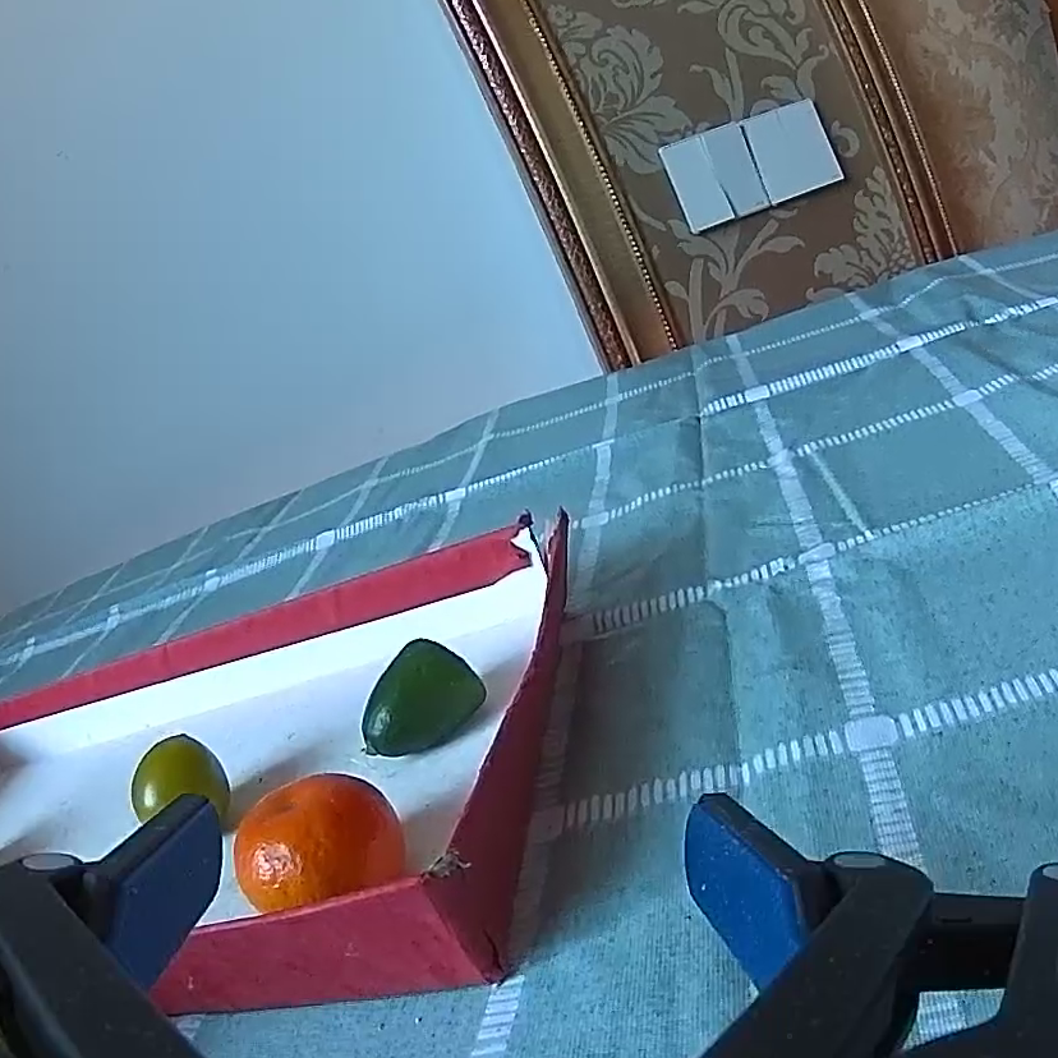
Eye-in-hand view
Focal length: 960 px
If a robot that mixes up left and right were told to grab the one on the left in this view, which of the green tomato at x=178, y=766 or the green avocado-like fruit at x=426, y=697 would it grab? the green avocado-like fruit
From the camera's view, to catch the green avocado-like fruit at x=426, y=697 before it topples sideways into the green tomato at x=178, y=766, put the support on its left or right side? left
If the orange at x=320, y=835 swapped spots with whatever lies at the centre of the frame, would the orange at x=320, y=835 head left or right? right
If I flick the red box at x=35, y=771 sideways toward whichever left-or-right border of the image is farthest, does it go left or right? right
